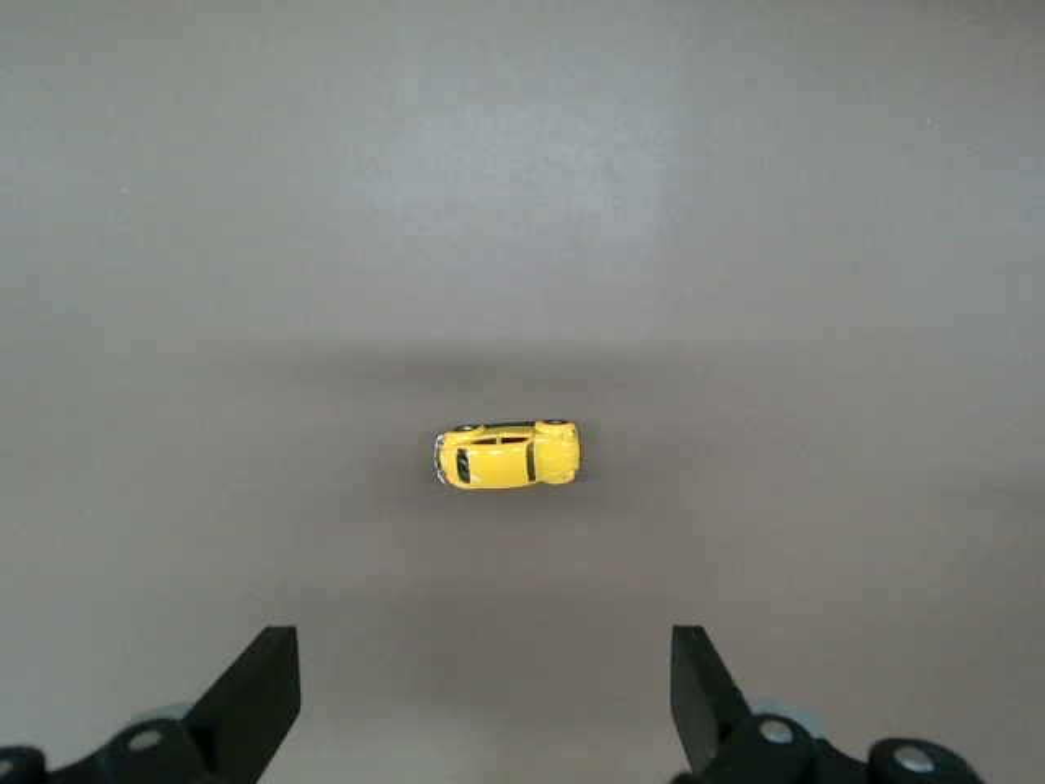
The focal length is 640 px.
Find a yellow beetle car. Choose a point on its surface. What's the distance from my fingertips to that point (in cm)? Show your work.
Where the fingertips would meet: at (487, 638), depth ≈ 16.4 cm
Yellow beetle car: at (502, 456), depth ≈ 45.8 cm
Ahead = object depth - fingertip depth = 45.8 - 16.4 = 29.4 cm
Right of the fingertips ≈ -0.8 cm
Down from the fingertips ≈ -2.1 cm
Straight-line distance = √(ahead² + right² + down²) = √(29.4² + (-0.8)² + (-2.1)²) = 29.5 cm
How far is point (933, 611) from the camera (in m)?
0.533
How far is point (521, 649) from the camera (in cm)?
53.4
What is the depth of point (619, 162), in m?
0.450
